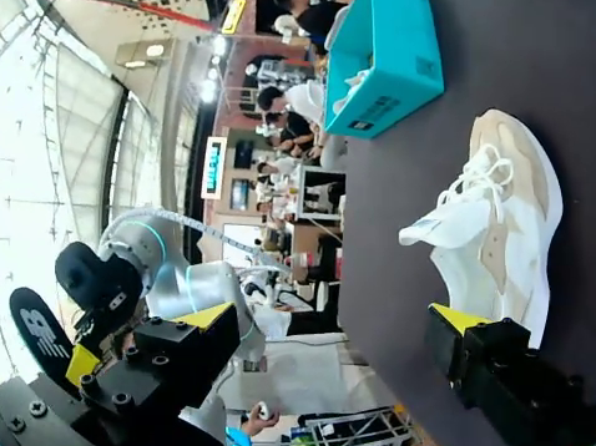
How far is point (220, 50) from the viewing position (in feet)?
17.184

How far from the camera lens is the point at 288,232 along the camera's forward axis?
315.1 cm

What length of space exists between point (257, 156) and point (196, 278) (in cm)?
631.3

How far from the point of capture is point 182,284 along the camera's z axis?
0.410 meters

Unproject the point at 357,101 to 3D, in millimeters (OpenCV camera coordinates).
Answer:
(114, -245, 479)

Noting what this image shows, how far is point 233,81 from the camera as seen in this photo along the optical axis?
5665 millimetres

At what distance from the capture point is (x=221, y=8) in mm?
4505

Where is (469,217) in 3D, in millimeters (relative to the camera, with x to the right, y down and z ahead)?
(141, -4, 184)

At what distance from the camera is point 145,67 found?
15.759ft

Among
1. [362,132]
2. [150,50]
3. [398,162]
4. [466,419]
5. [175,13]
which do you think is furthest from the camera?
[150,50]

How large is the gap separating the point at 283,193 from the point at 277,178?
0.399 meters

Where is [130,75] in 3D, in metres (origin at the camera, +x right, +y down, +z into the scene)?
(-4.246, -3.464, 4.690)

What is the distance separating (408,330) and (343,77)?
2.357 ft

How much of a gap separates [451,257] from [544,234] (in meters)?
0.105

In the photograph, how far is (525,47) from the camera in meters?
0.176

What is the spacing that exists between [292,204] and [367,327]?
2232 millimetres

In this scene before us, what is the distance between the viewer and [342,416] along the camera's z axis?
1.789m

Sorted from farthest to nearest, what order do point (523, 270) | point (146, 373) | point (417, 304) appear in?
1. point (417, 304)
2. point (523, 270)
3. point (146, 373)

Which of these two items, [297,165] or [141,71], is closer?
[297,165]

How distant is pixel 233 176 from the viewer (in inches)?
254.90

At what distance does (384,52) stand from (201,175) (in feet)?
22.549

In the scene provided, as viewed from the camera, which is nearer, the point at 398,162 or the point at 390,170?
the point at 398,162

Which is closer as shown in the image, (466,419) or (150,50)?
(466,419)
